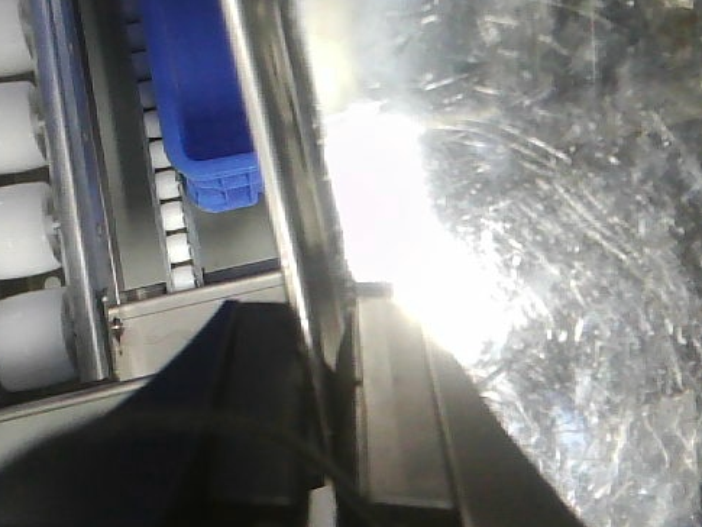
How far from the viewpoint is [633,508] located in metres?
0.17

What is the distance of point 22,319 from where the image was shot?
22.6 centimetres

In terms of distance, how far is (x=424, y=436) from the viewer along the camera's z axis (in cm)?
8.5

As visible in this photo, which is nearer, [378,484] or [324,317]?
[378,484]

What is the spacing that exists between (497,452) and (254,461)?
0.03m

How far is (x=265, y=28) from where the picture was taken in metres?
0.13

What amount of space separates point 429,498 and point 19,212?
7.61 inches

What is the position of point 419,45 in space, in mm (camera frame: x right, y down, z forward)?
(14, -45, 144)

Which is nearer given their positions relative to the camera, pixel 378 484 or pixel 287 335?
pixel 378 484

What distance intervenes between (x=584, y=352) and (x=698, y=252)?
0.113 ft

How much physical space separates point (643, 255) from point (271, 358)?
9.4cm

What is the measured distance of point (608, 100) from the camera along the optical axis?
155 mm

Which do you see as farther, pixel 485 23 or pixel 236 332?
pixel 485 23

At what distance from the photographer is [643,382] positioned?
16.4cm

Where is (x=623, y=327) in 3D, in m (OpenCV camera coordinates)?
(0.059, 0.014, 0.161)

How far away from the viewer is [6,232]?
0.23 meters

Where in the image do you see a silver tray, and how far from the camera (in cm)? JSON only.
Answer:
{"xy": [560, 246], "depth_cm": 15.6}

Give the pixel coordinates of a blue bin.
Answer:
(191, 28)

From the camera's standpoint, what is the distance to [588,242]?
157 millimetres
